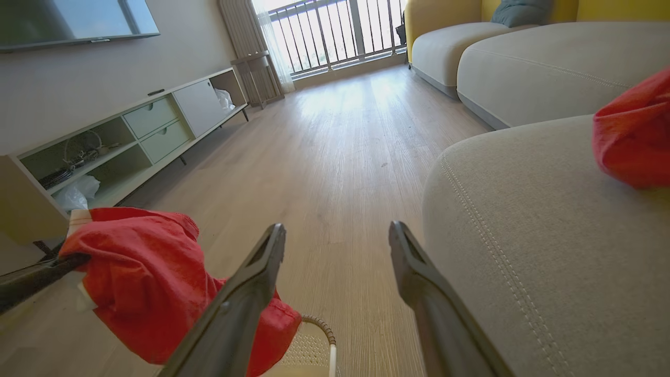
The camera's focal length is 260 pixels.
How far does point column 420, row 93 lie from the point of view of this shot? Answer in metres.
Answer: Roughly 1.965 m from the viewpoint.
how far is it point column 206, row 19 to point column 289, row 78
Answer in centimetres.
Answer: I'd say 110.3 cm.
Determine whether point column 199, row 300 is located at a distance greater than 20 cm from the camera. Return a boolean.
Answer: True
